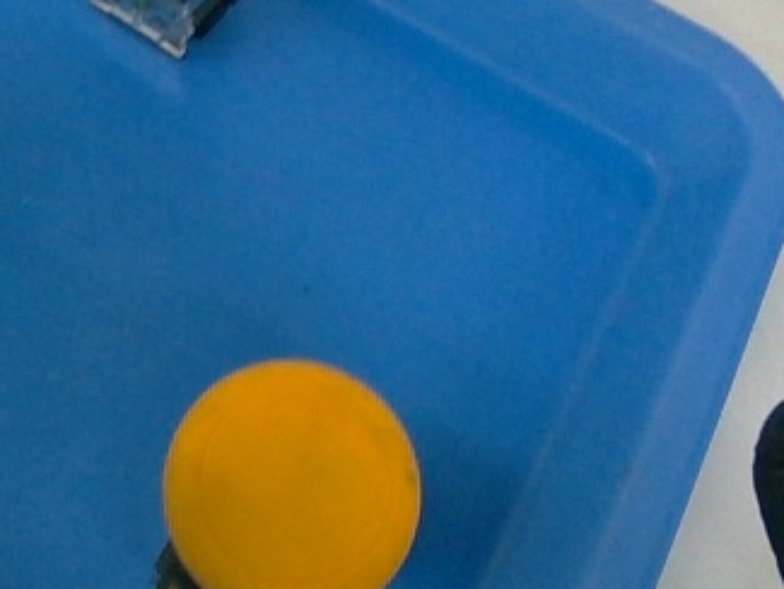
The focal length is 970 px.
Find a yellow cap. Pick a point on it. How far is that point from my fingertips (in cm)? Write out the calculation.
Where the fingertips would meet: pixel (358, 438), depth ~ 10.1 cm
Yellow cap: pixel (288, 491), depth ~ 13.7 cm
Ahead = object depth - fingertip depth = 13.7 - 10.1 = 3.6 cm
Right of the fingertips ~ -0.7 cm
Down from the fingertips ~ 1.6 cm
Distance = sqrt(ahead**2 + right**2 + down**2) = sqrt(3.6**2 + (-0.7)**2 + 1.6**2) = 4.0 cm
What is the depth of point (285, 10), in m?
0.275
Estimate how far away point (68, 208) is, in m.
0.239
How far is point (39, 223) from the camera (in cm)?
23.7
